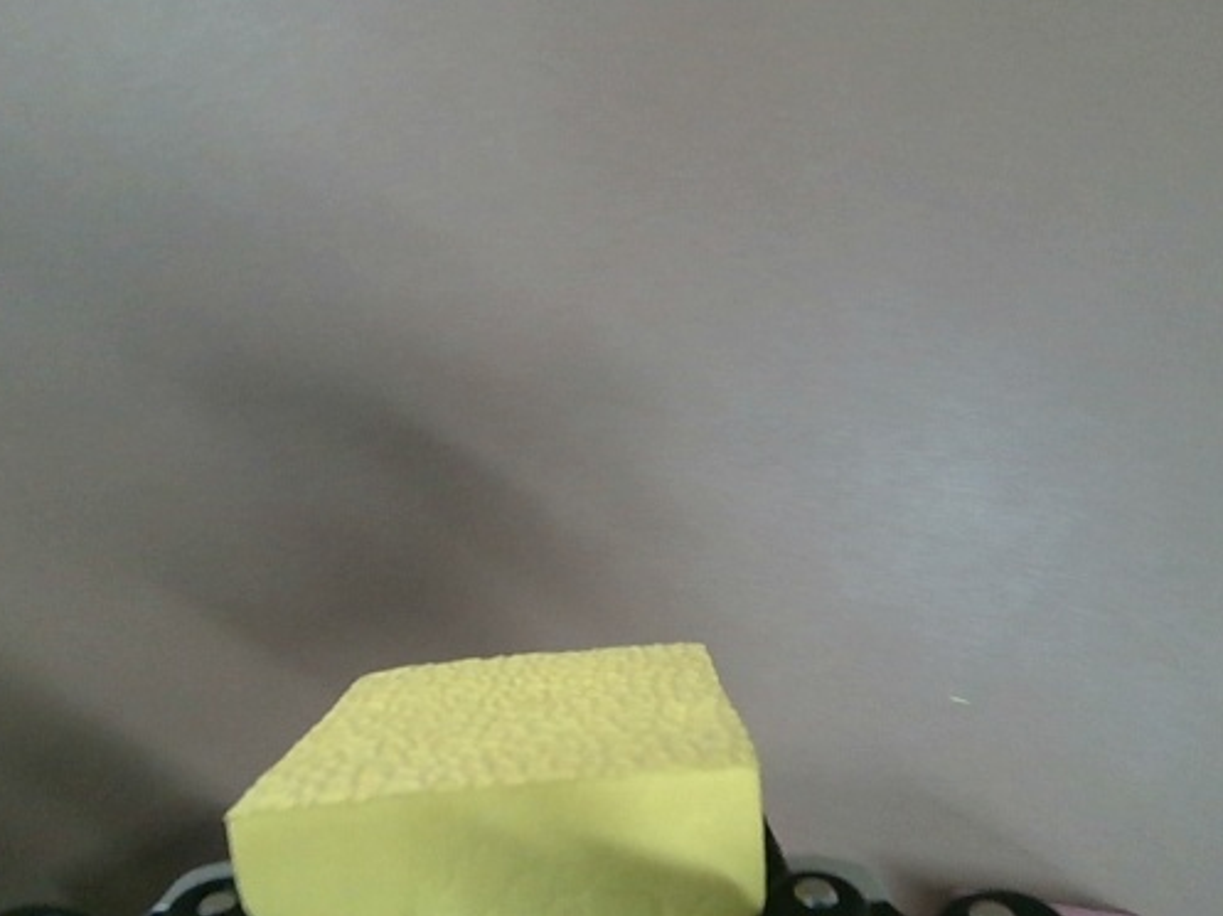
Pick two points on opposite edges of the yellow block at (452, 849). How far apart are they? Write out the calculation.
True span ≈ 5.8 cm
Edge pixels: (233, 858), (762, 837)
Span in the image = √((762 - 233)² + (858 - 837)²) = 529 px
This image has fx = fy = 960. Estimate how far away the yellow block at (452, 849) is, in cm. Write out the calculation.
Distance = focal length × true span / span in the image = 960 × 5.8 / 529 = 10.5 cm
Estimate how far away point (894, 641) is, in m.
0.300
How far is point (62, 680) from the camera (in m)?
0.314
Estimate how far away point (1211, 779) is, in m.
0.296
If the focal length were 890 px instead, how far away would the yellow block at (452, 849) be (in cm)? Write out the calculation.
Distance = focal length × true span / span in the image = 890 × 5.8 / 529 = 9.8 cm
